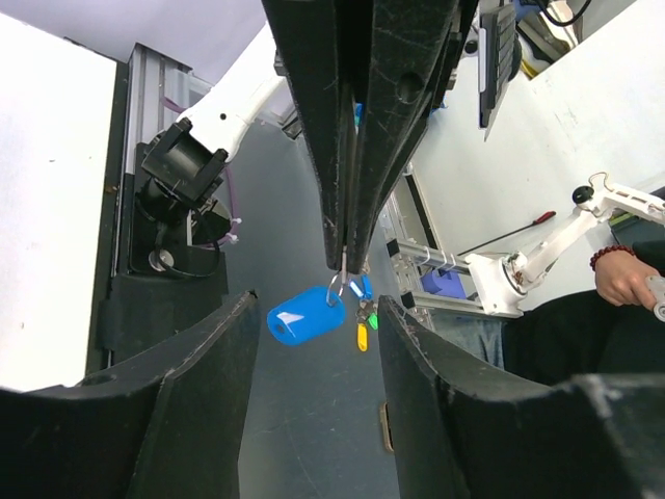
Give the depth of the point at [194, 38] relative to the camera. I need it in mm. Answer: 651 mm.
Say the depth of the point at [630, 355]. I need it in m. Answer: 0.87 m.
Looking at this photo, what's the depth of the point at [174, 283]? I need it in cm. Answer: 51 cm.
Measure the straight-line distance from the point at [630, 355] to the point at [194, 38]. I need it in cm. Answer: 106 cm.
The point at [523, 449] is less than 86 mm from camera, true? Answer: Yes.
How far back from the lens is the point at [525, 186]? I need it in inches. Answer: 88 in.
